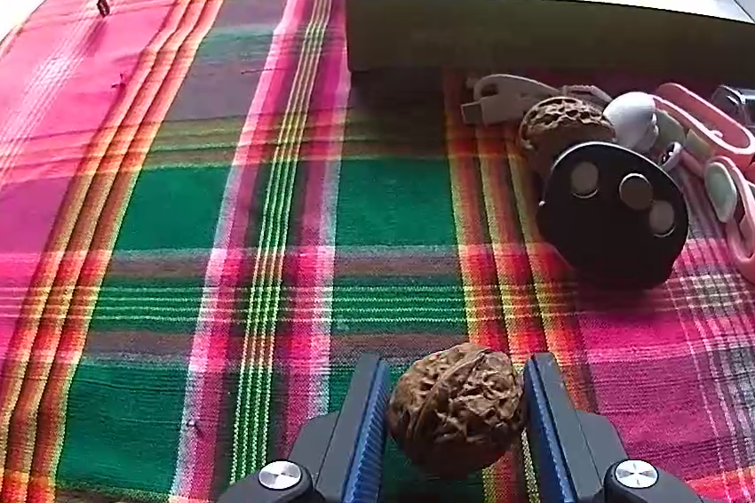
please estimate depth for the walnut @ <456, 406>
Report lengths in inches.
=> 4.1 inches
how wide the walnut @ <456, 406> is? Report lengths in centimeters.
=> 2.8 centimeters
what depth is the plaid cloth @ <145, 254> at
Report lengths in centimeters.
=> 15.3 centimeters
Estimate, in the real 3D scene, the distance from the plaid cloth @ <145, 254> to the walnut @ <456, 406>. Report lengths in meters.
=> 0.113 meters
